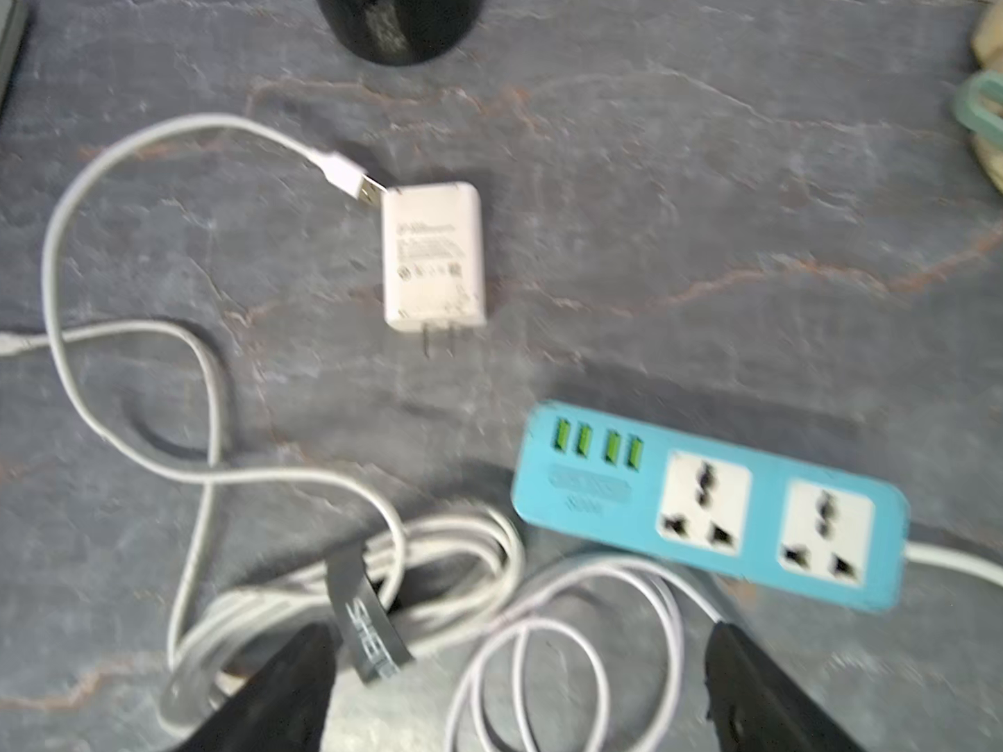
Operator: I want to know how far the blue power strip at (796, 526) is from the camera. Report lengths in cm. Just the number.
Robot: 19.0
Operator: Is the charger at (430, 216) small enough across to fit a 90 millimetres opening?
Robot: yes
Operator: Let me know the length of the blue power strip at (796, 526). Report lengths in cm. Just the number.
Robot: 15.7
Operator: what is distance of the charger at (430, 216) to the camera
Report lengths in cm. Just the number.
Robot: 21.9
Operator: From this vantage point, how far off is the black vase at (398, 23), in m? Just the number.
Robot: 0.229
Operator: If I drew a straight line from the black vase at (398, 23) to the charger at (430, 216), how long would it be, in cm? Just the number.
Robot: 9.4
